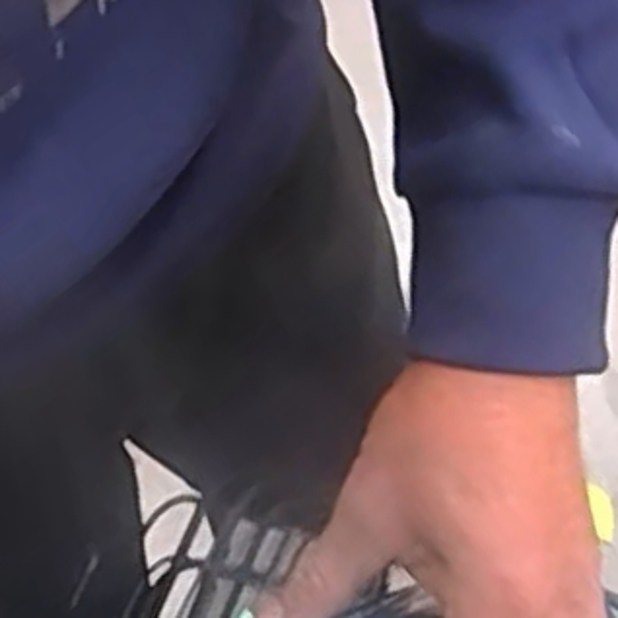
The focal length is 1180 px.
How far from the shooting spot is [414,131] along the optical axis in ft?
1.273

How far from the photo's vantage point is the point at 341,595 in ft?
1.225

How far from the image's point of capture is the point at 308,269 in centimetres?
60.8

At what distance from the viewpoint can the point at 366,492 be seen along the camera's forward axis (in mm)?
358

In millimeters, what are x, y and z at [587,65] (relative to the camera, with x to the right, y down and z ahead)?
(84, -74, 348)

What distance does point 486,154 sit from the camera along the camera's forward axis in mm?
346

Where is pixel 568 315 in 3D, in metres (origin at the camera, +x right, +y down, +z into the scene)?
(0.081, 0.002, 0.362)

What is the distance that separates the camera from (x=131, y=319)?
540mm

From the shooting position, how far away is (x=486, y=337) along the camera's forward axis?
36.0 centimetres

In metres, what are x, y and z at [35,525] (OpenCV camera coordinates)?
(-0.130, 0.104, 0.583)

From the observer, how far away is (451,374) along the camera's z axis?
35.3 centimetres

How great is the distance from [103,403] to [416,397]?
0.249 m

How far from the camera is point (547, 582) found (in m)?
0.340
